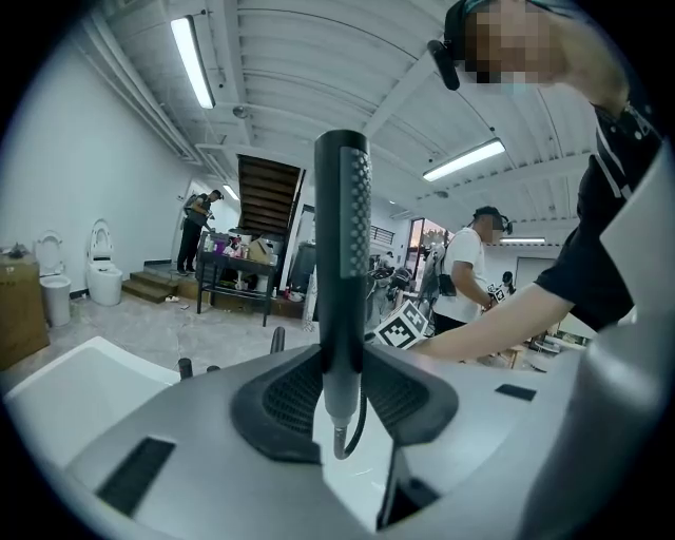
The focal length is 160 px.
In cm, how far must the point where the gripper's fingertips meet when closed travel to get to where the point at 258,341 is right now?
191.3

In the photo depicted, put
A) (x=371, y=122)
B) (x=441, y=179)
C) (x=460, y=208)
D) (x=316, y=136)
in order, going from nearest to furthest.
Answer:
(x=371, y=122) → (x=316, y=136) → (x=441, y=179) → (x=460, y=208)

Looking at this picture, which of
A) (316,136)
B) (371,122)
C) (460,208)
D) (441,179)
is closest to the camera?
(371,122)

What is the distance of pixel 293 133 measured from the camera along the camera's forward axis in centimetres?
191.9

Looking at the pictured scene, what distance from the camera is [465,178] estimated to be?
1.96 meters

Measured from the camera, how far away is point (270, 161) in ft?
8.37

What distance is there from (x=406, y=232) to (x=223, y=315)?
7517 mm

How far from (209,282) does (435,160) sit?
3.99 metres

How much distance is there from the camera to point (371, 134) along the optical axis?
1.58 m

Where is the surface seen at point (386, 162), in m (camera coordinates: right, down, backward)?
(0.796, -1.764, -2.279)

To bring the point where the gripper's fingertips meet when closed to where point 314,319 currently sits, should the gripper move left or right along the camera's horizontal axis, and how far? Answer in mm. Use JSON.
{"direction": "left", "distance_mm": 345}

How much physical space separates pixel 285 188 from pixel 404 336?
3638 millimetres

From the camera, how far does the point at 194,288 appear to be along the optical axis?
6.578ft

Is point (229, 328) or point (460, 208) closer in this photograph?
point (229, 328)

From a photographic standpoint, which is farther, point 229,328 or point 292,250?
point 292,250

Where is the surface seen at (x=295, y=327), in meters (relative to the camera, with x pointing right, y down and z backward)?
(-0.626, 0.860, -2.213)

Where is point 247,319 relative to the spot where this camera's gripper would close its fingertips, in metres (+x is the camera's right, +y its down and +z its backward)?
(-1.322, 0.667, -1.941)

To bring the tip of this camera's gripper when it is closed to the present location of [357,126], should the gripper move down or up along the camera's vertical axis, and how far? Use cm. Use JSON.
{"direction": "up", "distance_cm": 192.7}

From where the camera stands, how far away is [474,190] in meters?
2.12

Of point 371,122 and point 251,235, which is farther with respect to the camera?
point 251,235

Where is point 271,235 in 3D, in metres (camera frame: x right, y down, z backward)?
(-1.467, -0.738, -3.291)

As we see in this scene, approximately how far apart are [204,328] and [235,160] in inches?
118.29

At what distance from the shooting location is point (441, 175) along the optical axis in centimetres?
175.3

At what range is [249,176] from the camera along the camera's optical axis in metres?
2.84

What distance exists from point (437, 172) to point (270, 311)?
3217mm

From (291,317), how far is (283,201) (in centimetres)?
262.6

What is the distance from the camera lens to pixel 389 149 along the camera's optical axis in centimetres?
194.2
